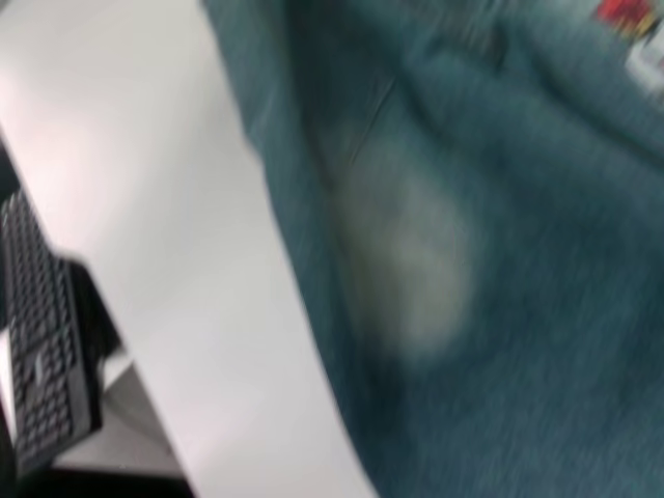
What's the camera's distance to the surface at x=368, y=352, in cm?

It's about 31.6 centimetres away.

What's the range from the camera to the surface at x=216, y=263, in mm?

The depth is 400 millimetres.

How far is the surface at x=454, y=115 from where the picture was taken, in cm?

It's about 33.7 centimetres away.

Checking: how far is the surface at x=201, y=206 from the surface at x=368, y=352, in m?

I get 0.174 metres.

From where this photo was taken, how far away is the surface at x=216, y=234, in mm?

The camera is 409 millimetres from the surface at x=216, y=234.

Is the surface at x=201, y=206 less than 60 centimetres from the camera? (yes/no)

Yes.

